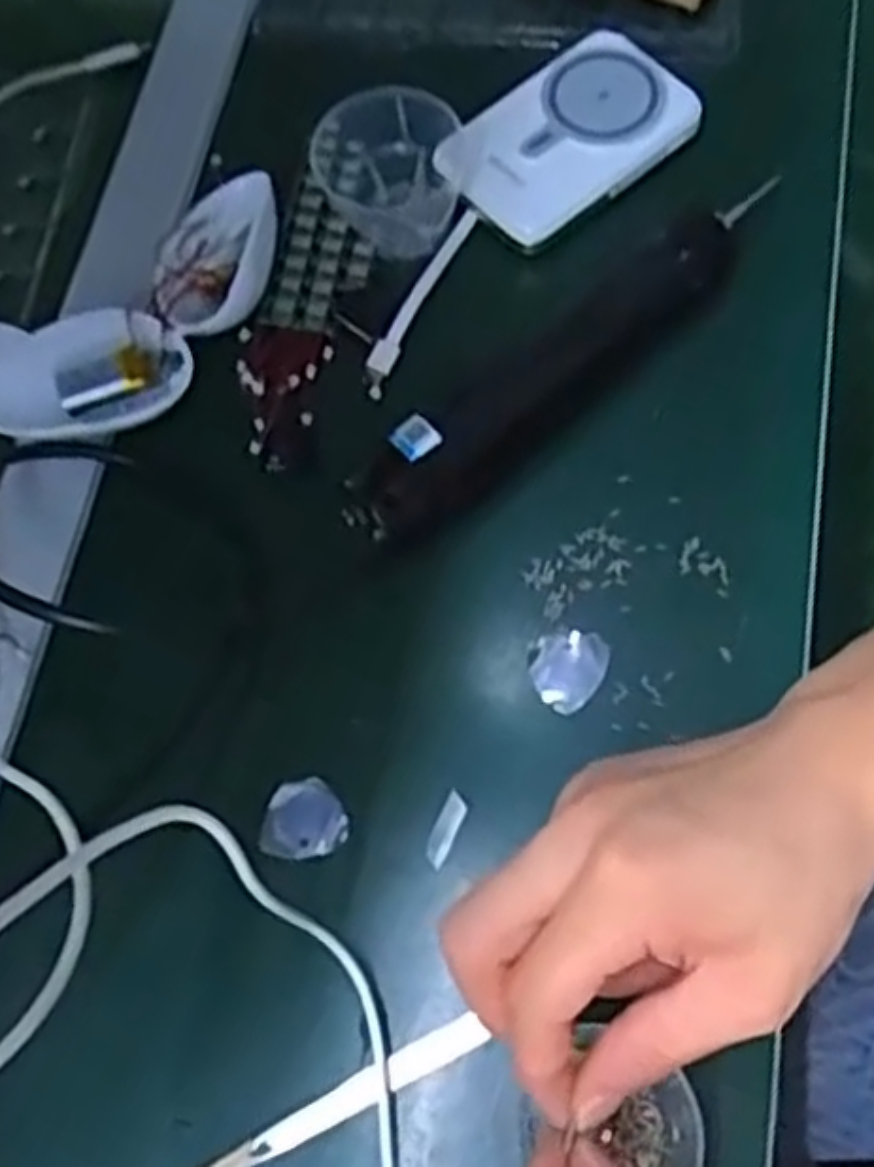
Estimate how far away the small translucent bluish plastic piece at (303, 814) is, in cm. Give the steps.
Edges: (262, 820), (349, 819)
Physical span parallel to the image plane ≈ 3.2 cm
Span in pixels = √((349 − 262)² + (820 − 819)²) = 87 px
Focal length ≈ 1160 px
Depth = focal length × physical span / span in pixels = 1160 × 3.2 / 87 = 42.7 cm
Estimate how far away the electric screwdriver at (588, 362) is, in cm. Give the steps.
Edges: (343, 508), (781, 178)
Physical span parallel to the image plane ≈ 22.9 cm
Span in pixels = √((781 − 343)² + (508 − 178)²) = 548 px
Depth = focal length × physical span / span in pixels = 1160 × 22.9 / 548 = 48.5 cm
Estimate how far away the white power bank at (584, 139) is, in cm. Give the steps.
Edges: (473, 209), (665, 67)
Physical span parallel to the image plane ≈ 10.9 cm
Span in pixels = √((665 − 473)² + (209 − 67)²) = 239 px
Depth = focal length × physical span / span in pixels = 1160 × 10.9 / 239 = 52.9 cm
